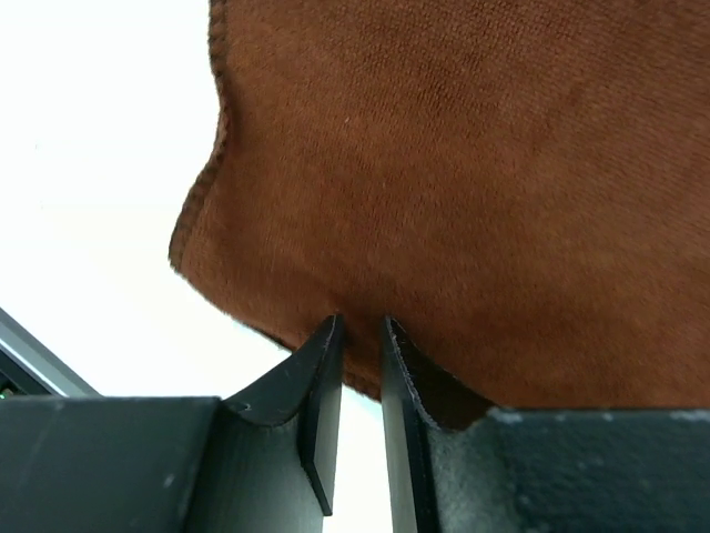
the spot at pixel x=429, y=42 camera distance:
4 in
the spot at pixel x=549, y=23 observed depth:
4 in
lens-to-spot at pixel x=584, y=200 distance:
4 in
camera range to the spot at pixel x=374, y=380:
6 in
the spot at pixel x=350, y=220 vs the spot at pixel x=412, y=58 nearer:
The spot at pixel x=412, y=58
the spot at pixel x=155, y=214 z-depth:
7 in
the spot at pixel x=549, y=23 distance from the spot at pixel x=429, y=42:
1 in
